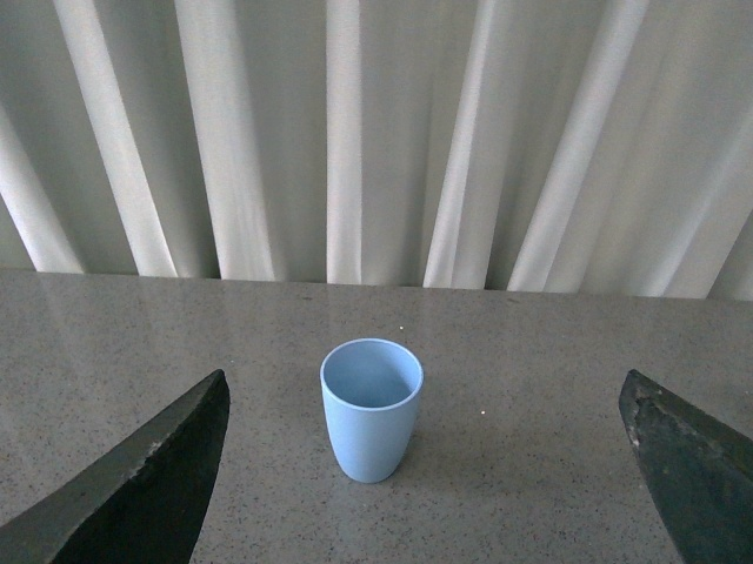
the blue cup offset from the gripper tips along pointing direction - 9.2 inches.
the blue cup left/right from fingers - 0.5 inches left.
